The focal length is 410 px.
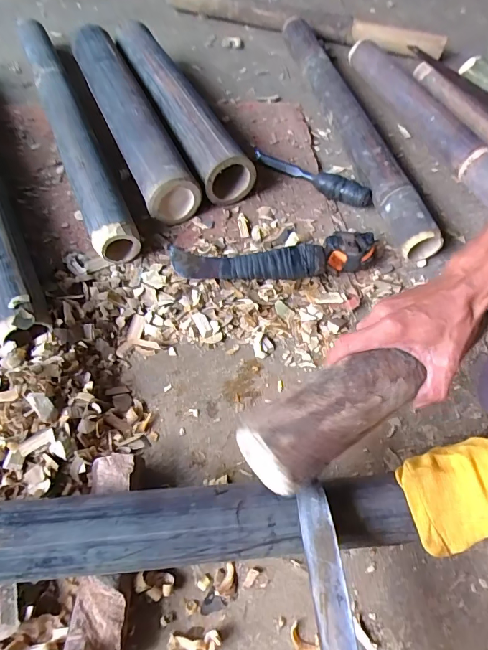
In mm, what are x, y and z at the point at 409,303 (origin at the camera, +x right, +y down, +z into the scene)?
(140, -18, 346)

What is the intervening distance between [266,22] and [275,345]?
823mm

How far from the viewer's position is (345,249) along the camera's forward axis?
552mm

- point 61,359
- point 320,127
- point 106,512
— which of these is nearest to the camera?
point 106,512

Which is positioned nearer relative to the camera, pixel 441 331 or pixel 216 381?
pixel 441 331

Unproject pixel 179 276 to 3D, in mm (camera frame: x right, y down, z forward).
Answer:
(-86, -64, 540)

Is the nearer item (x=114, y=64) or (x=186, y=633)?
(x=186, y=633)

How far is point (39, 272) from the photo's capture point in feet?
1.73

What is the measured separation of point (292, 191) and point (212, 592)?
537 mm

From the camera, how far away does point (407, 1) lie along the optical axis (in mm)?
1069

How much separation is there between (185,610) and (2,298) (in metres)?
0.36

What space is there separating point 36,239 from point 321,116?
1.784ft

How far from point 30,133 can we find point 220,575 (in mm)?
727

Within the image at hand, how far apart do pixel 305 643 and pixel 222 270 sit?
39.8 cm

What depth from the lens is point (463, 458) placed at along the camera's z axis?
1.197 ft

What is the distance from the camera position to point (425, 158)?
71.3cm

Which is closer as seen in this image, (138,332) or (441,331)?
(441,331)

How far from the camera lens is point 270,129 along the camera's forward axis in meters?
0.72

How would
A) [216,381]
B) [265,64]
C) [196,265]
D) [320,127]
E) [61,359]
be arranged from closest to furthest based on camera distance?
[61,359]
[216,381]
[196,265]
[320,127]
[265,64]

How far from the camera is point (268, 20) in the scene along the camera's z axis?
3.018 feet

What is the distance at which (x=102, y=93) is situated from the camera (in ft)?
2.15

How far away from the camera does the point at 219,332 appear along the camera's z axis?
505 millimetres

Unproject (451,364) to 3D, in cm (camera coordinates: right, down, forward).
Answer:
(16.8, 3.2, 33.1)
